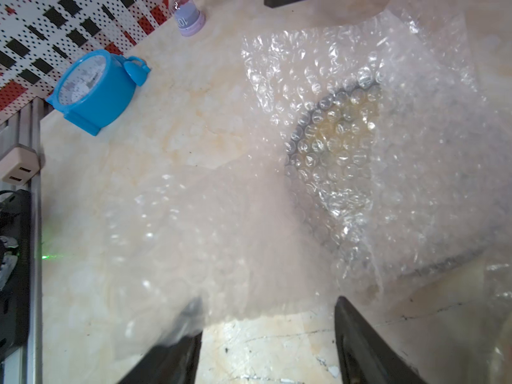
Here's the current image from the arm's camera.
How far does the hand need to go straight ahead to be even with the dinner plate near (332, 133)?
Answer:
about 13.4 cm
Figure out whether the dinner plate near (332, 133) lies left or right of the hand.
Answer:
right
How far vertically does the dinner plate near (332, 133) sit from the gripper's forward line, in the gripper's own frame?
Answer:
4.2 cm up
